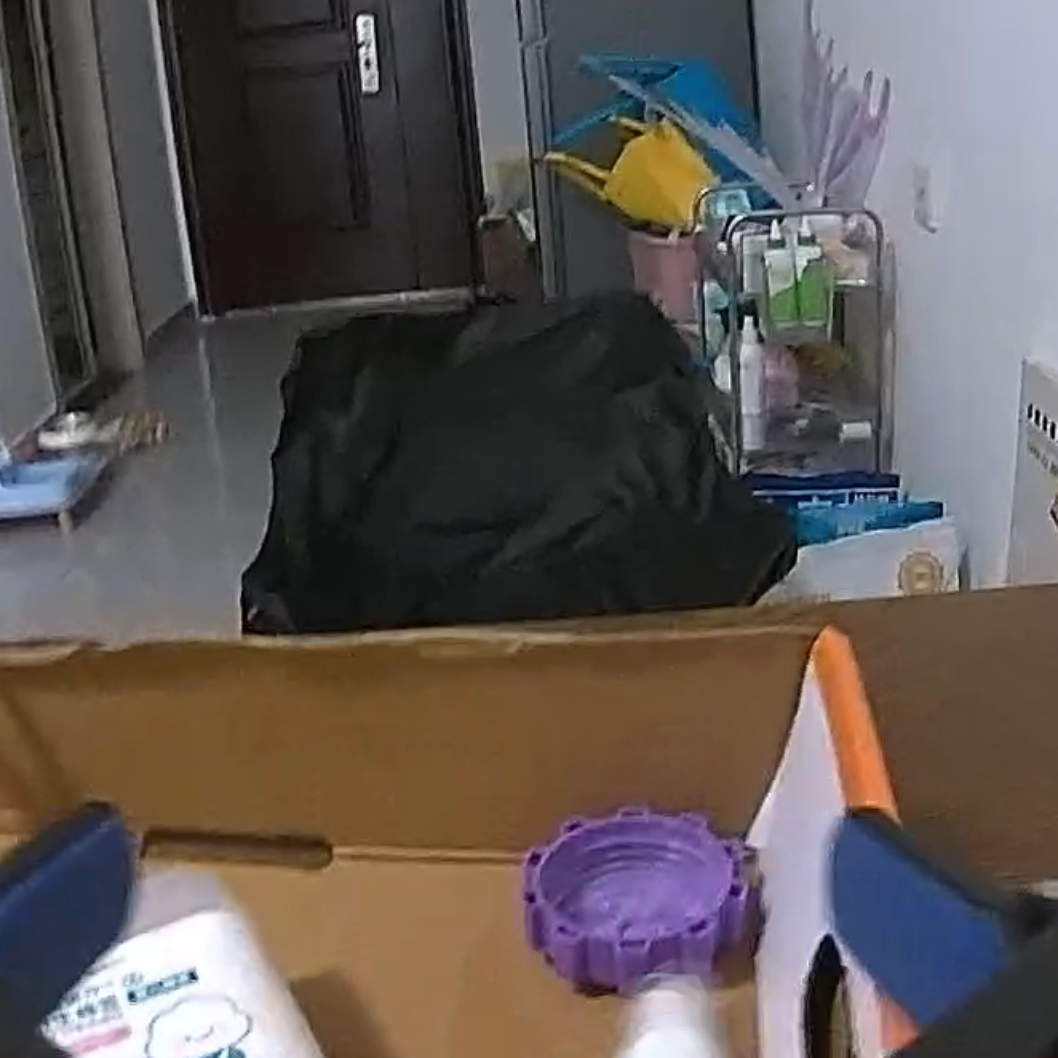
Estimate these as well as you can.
Input: Consider the purple lid. Is the translucent container @ (182, 1020) to its right or its left in the image?
Options: right | left
Output: left
Input: Does the purple lid span more than 3 centimeters in width?
Options: No | Yes
Output: Yes
